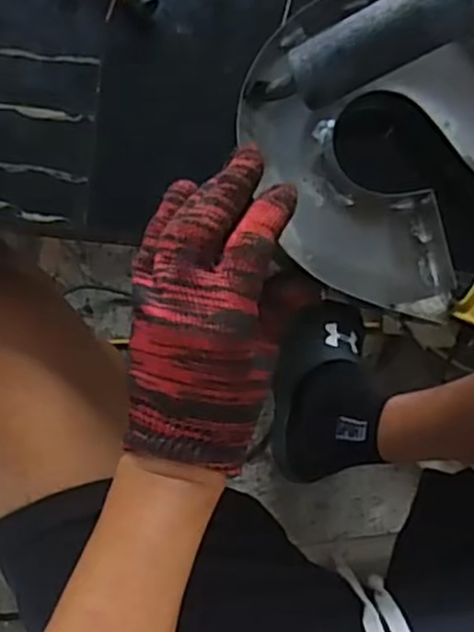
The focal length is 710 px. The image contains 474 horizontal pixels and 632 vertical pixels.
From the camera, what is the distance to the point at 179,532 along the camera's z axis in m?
0.372

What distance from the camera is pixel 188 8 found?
419 mm

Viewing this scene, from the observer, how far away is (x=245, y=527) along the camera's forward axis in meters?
0.585

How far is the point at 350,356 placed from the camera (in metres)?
0.911

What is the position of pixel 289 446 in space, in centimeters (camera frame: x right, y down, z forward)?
(6.8, 17.2, 93.1)

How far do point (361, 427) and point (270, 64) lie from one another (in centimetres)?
52.5

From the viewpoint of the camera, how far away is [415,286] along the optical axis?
0.422m

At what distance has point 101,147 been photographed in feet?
1.348

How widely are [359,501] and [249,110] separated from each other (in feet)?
2.286

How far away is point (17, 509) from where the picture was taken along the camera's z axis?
0.429 metres

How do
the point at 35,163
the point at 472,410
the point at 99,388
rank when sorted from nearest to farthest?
1. the point at 35,163
2. the point at 99,388
3. the point at 472,410

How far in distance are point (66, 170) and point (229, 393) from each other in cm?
16.0

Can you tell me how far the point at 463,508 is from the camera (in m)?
0.551

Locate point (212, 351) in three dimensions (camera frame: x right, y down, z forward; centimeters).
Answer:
(-1.3, 1.8, 35.5)

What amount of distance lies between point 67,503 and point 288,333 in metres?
0.551

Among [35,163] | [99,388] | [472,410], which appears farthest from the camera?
[472,410]

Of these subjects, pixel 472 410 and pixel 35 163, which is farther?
pixel 472 410

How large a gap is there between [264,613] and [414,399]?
0.303 m

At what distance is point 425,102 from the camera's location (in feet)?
1.408

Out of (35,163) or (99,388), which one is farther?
(99,388)

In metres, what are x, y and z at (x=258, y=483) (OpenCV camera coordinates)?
(0.029, 0.233, 0.977)

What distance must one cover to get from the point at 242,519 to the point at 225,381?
0.867 feet
